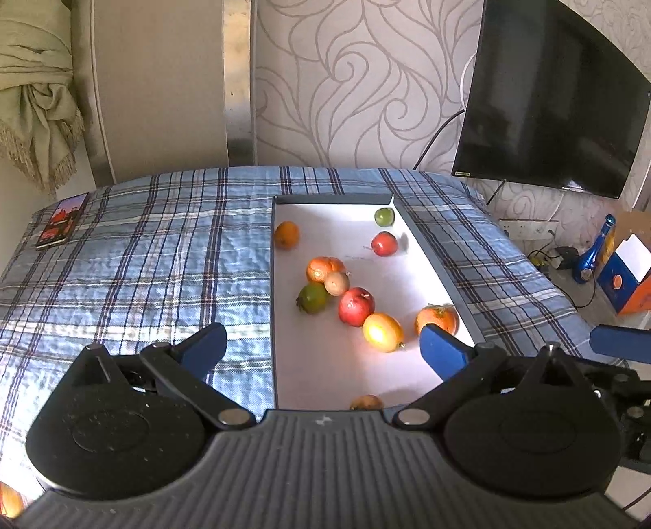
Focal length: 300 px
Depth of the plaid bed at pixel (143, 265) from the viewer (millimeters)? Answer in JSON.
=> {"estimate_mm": 334}
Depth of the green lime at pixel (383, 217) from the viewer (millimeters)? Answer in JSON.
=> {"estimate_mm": 414}
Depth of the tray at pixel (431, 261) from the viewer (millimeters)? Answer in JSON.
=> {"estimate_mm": 318}
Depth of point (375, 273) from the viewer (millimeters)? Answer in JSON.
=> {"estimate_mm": 346}
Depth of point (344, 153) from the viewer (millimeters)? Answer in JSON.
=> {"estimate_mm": 674}
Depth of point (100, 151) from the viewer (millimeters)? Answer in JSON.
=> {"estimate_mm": 499}
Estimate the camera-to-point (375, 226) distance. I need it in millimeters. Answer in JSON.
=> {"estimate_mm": 423}
